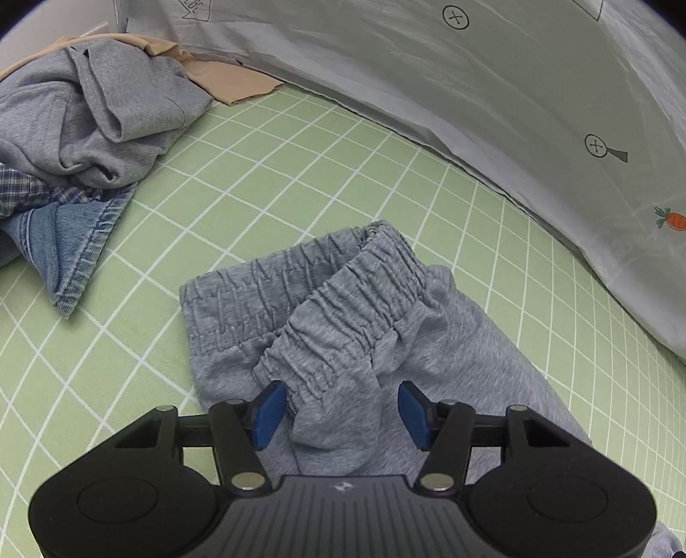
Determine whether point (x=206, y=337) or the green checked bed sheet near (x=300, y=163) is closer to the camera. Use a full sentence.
Point (x=206, y=337) and the green checked bed sheet near (x=300, y=163) differ in depth, and the closer of them is point (x=206, y=337).
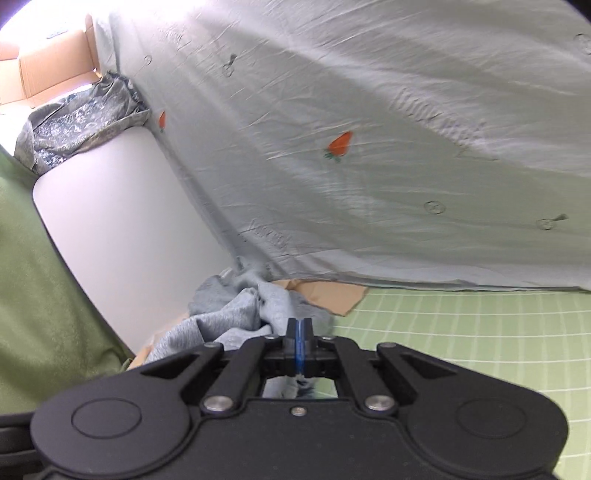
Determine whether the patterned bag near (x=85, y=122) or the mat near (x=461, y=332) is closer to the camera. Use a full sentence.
The patterned bag near (x=85, y=122) and the mat near (x=461, y=332) differ in depth, and the closer of them is the mat.
